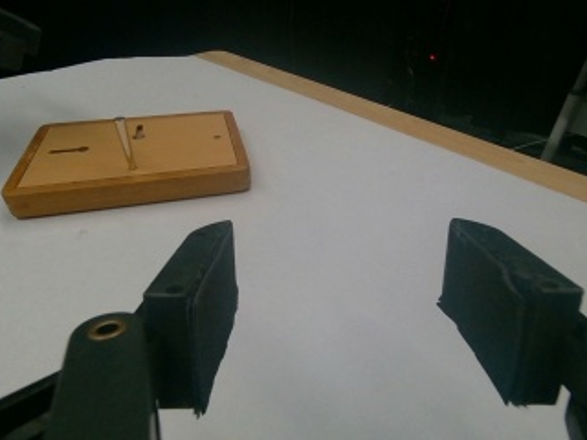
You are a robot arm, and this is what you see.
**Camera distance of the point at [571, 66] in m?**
1.305

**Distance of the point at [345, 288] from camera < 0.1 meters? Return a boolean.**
false

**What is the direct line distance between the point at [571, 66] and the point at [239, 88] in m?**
1.334

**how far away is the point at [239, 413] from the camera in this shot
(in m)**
0.180

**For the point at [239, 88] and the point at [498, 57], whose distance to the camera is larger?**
point at [498, 57]

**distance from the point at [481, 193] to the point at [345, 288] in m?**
0.166

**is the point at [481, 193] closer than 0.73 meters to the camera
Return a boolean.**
true

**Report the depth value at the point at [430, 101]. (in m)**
1.623

